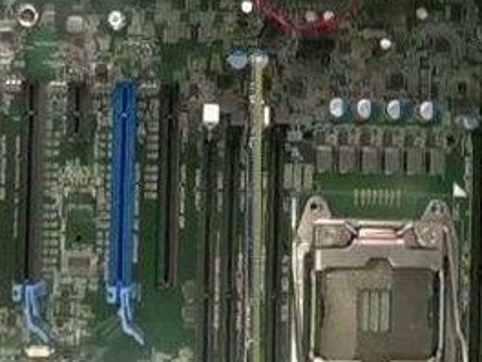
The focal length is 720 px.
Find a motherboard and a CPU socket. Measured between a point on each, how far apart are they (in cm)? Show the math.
Motherboard: at (170, 214), depth ≈ 32.8 cm
CPU socket: at (377, 333), depth ≈ 32.9 cm
Gap in the image plane ≈ 10.9 cm
Depth gap = 32.9 − 32.8 = 0.1 cm
Distance = √(gap in the image plane² + depth gap²) = √(10.9² + 0.1²) = 10.9 cm
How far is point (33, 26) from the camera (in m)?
0.33
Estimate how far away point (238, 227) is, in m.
0.33
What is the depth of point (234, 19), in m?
0.33
